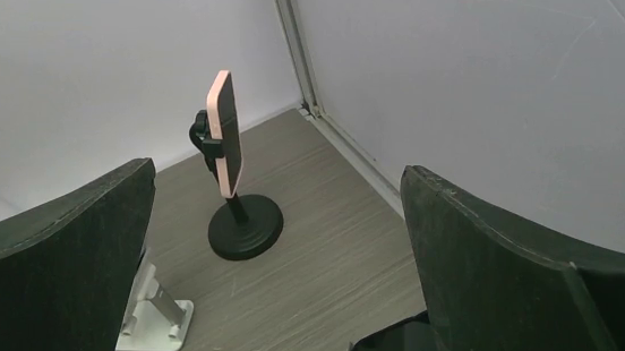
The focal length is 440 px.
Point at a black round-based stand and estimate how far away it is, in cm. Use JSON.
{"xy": [245, 228], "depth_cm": 62.9}
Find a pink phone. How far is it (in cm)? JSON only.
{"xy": [220, 99], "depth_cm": 48.7}
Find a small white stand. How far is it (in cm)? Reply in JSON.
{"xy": [157, 319], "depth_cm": 55.3}
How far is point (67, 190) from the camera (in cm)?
80.7
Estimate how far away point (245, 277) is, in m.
0.58
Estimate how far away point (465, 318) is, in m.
0.10
